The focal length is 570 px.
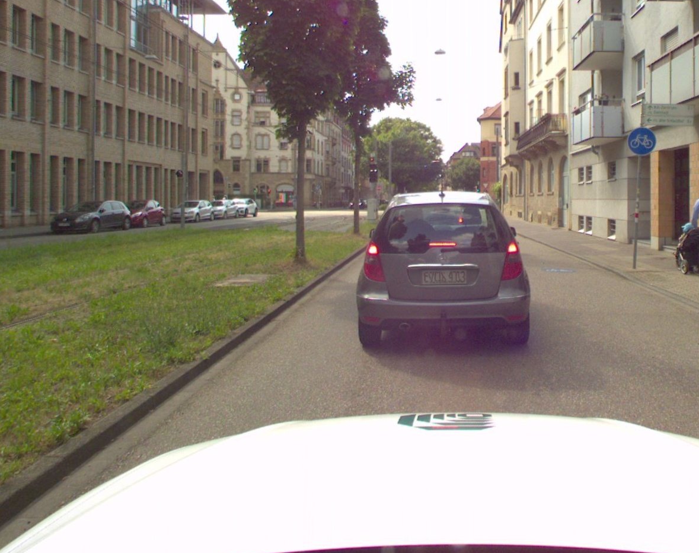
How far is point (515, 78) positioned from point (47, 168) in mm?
28951

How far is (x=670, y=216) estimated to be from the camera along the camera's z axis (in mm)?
14970

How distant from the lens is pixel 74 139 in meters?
33.6

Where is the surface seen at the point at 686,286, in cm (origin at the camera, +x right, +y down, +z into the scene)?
(590, 20, 937)

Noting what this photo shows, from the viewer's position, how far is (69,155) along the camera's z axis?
33.2 meters

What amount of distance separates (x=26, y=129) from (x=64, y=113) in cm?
374

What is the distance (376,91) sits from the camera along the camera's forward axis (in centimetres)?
2068

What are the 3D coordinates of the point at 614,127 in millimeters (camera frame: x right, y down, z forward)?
(8813, -4792, 17477)

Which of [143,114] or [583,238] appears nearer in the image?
[583,238]

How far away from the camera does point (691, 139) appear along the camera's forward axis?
41.8 feet

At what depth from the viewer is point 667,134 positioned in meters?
14.1

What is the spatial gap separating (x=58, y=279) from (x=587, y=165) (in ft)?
62.6

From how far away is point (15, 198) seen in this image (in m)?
30.1

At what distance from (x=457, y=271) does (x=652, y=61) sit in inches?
413

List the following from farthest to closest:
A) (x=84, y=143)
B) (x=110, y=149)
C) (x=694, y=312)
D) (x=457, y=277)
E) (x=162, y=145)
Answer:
(x=162, y=145)
(x=110, y=149)
(x=84, y=143)
(x=694, y=312)
(x=457, y=277)

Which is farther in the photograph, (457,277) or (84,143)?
(84,143)

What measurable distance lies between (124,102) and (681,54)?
34.9 meters

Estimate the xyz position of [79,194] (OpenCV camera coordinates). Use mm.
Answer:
(-14755, -4779, 34759)

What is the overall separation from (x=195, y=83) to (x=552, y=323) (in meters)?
47.1

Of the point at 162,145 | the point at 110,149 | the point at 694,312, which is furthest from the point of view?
the point at 162,145

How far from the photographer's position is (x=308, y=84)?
1147 centimetres

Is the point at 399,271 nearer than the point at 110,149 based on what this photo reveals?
Yes

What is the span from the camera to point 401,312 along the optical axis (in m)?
5.68
